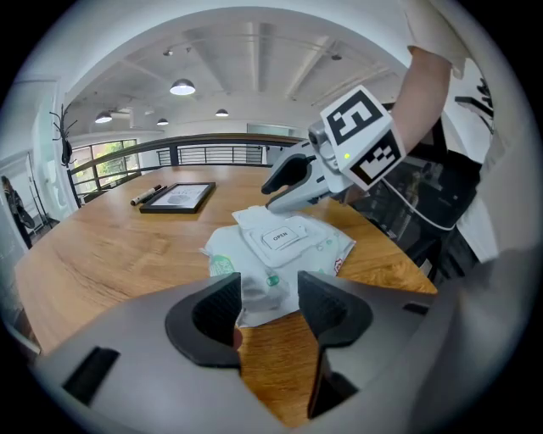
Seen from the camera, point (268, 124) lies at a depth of 568.1cm.
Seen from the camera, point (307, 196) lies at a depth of 16.1cm.
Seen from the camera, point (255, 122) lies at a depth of 557.2cm.
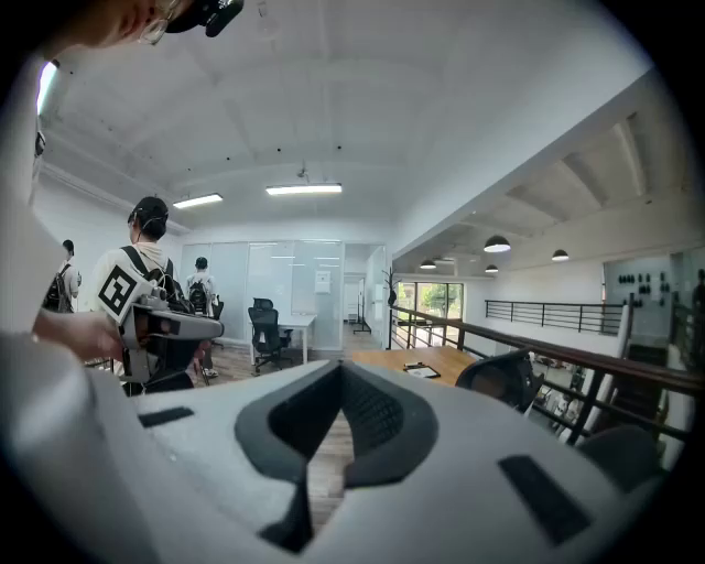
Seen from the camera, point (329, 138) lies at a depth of 221.0cm.
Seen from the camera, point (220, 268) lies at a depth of 340.2cm.
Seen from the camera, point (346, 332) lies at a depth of 492.5cm.
